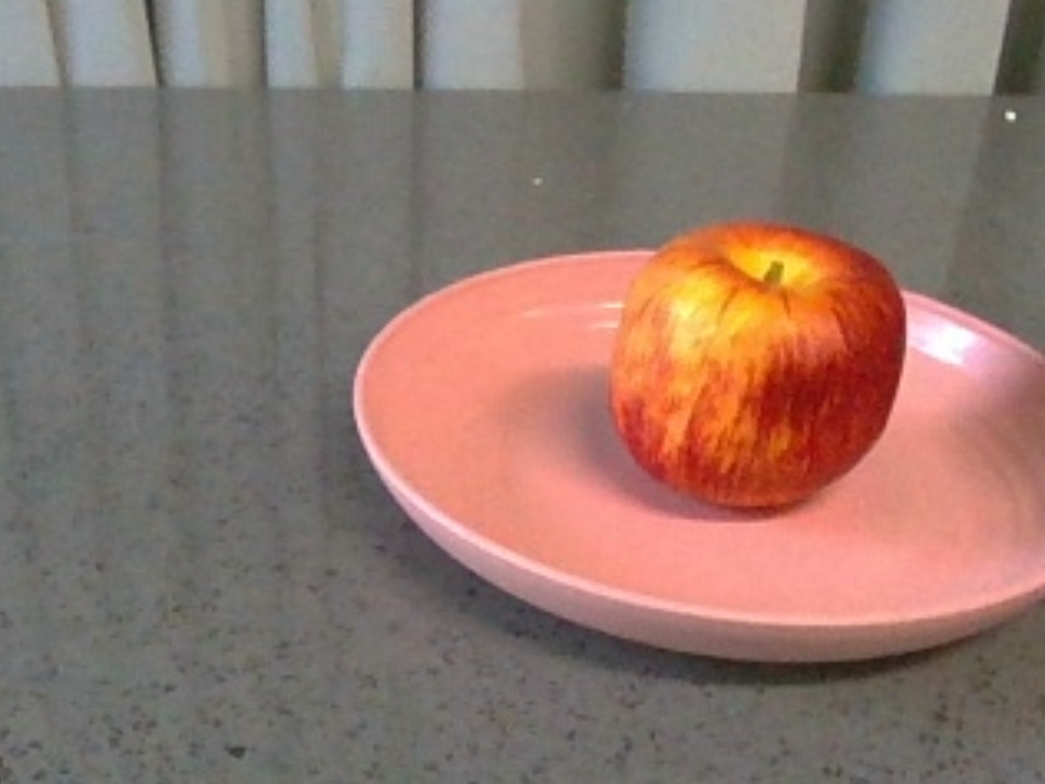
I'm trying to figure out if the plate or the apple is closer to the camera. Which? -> For the plate versus the apple, closer to the camera is the apple.
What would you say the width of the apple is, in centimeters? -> In reality, the apple is 6.7 centimetres wide.
